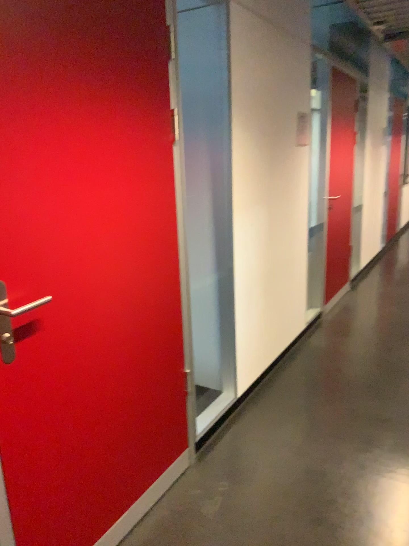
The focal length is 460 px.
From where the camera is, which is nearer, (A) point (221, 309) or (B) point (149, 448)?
(B) point (149, 448)

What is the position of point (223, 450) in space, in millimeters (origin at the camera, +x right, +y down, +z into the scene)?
(101, 920, 2295)

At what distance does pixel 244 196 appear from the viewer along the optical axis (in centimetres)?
247

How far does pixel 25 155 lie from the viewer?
4.06ft

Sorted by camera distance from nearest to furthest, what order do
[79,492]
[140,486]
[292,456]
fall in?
[79,492]
[140,486]
[292,456]

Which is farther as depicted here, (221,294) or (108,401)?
(221,294)

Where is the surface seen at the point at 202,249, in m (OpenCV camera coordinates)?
(-0.01, -0.10, 2.57)

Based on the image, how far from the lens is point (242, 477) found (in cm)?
209

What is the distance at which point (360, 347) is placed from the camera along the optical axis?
343cm

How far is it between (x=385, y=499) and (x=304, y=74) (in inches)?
101

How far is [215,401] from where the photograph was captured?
2648 millimetres

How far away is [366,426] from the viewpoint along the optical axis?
2.44 m

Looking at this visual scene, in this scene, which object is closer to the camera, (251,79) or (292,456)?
(292,456)

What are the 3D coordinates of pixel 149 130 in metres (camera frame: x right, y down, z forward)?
(-0.20, -0.51, 1.70)

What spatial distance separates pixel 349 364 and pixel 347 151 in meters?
2.16

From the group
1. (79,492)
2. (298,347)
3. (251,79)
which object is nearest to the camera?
(79,492)

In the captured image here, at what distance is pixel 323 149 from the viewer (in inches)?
146

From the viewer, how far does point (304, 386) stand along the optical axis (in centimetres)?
289

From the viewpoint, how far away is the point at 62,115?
4.36 feet

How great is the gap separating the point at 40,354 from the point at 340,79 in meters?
3.56

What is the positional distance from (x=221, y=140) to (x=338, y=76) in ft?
6.86

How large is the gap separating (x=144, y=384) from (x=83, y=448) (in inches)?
14.2

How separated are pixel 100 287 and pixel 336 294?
344 cm
